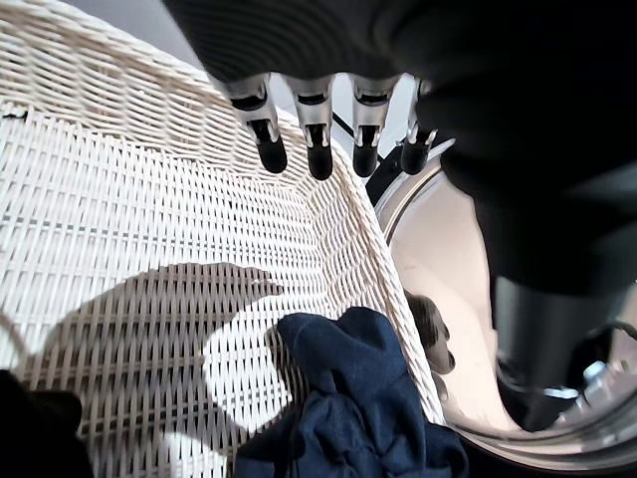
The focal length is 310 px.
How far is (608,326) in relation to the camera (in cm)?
6.3

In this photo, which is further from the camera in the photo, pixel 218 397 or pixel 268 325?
pixel 268 325

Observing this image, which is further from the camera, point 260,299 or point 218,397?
point 260,299

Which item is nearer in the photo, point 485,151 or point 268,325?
point 485,151

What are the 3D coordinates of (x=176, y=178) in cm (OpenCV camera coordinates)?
(-12.7, -6.7, 26.6)

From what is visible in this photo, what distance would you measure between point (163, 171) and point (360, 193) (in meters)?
0.18

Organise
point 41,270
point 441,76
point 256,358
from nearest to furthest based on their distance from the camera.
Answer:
point 441,76 → point 41,270 → point 256,358

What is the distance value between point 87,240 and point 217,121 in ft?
0.45

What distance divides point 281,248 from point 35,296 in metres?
0.18

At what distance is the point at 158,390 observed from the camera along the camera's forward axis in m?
0.19

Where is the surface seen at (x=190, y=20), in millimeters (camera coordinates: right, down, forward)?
(-29, -51, 67)

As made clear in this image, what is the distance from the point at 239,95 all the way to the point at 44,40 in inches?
6.76

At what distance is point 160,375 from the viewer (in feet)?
0.64

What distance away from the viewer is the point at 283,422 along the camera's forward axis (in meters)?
0.21

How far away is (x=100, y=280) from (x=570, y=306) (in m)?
0.23

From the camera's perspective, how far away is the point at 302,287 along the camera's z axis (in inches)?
11.56

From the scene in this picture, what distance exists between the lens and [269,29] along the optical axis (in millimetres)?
67

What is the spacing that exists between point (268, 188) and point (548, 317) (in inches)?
11.77

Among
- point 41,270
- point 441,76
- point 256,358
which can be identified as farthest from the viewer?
point 256,358

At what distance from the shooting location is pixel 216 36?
71mm

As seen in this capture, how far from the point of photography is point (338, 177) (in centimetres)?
31.7

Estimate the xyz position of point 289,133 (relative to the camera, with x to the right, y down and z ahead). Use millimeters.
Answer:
(-36, -122, 308)

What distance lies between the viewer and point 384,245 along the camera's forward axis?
28.1 centimetres
